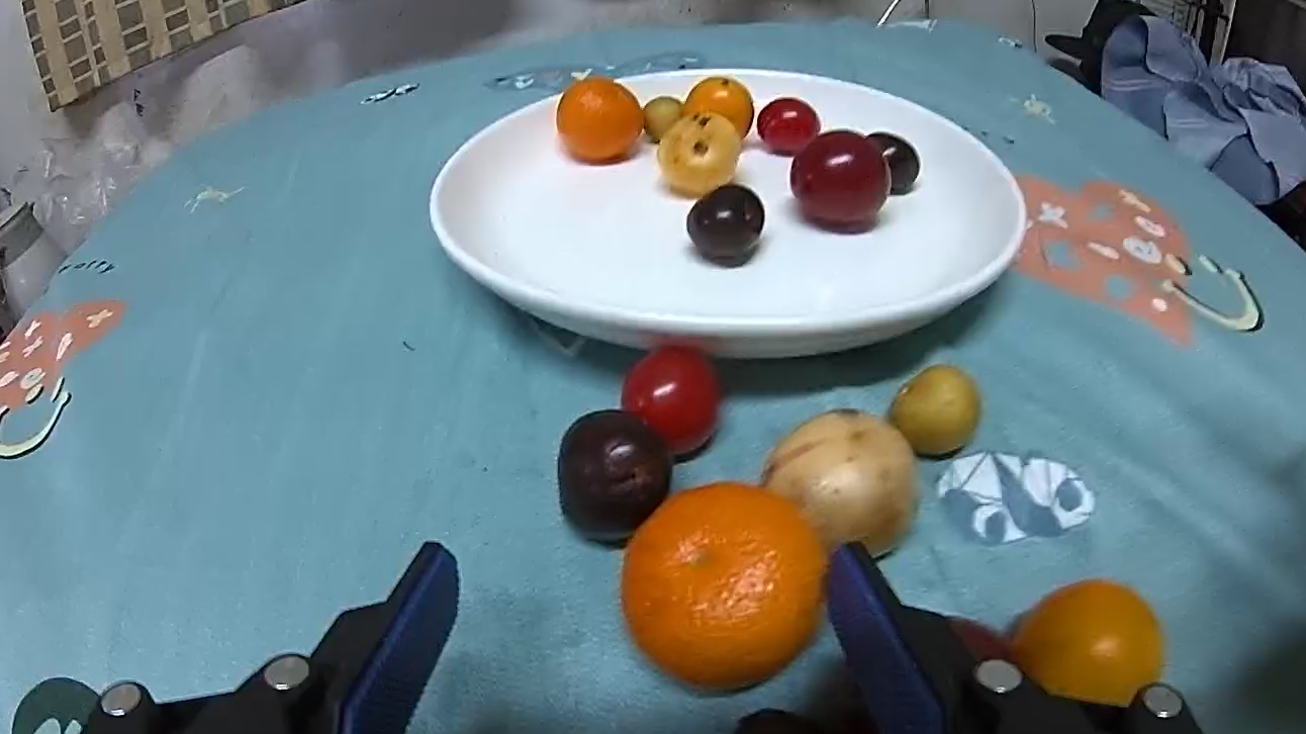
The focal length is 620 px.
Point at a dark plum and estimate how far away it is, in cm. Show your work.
Position in the image: (614, 474)
Edge pixels: (563, 517), (652, 428)
Size in pixels = sqrt((652 - 563)**2 + (517 - 428)**2) = 126 px
Real size ~ 3.1 cm
Distance from the camera = focal length * real size / size in pixels = 620 * 3.1 / 126 = 15.3 cm
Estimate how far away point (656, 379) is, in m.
0.170
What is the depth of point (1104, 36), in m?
0.746
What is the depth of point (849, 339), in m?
0.170
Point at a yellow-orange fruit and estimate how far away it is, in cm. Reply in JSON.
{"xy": [1089, 641], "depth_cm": 9.4}
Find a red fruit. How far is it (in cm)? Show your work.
Position in the image: (671, 398)
Edge pixels: (641, 360), (714, 430)
Size in pixels = sqrt((714 - 641)**2 + (430 - 360)**2) = 101 px
Real size ~ 2.8 cm
Distance from the camera = focal length * real size / size in pixels = 620 * 2.8 / 101 = 17.2 cm
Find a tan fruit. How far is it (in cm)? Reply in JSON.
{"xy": [846, 479], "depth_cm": 13.6}
